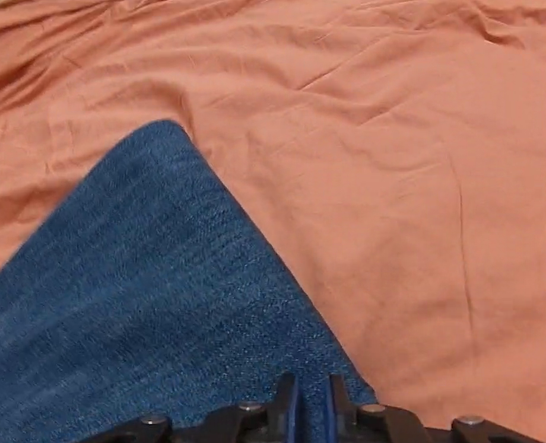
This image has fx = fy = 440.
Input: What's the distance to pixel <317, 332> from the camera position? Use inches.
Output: 5.7 in
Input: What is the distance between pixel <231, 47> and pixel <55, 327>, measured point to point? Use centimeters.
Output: 32.0 cm
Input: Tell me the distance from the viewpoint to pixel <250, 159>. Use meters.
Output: 0.267 m
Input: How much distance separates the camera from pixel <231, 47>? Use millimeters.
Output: 419 mm
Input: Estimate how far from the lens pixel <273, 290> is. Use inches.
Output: 6.5 in
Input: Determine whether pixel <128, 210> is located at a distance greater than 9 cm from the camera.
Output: yes
